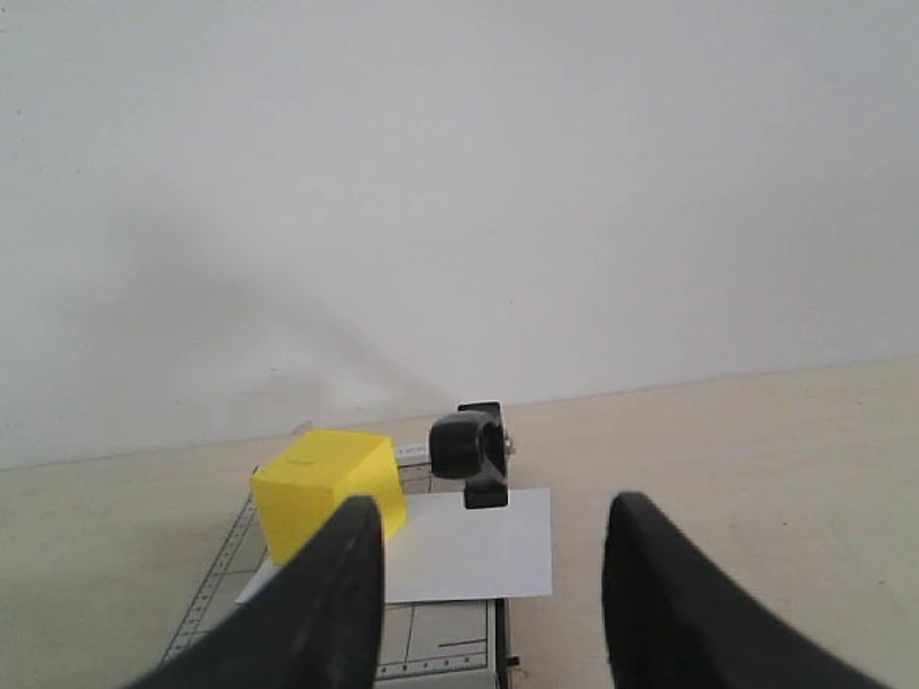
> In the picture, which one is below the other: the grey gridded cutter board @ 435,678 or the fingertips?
the grey gridded cutter board @ 435,678
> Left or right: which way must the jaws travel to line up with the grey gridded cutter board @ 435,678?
left
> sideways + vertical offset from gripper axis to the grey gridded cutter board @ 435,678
2.7cm left, 20.7cm down
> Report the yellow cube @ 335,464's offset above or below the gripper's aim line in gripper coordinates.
15.3cm down
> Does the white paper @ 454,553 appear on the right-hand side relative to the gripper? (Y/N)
N
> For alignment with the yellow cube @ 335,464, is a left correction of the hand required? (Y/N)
Y
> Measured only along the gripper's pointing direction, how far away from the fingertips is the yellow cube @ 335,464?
29.6cm
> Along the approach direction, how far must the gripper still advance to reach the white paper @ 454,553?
28.3cm
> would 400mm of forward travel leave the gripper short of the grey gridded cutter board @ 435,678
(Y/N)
N
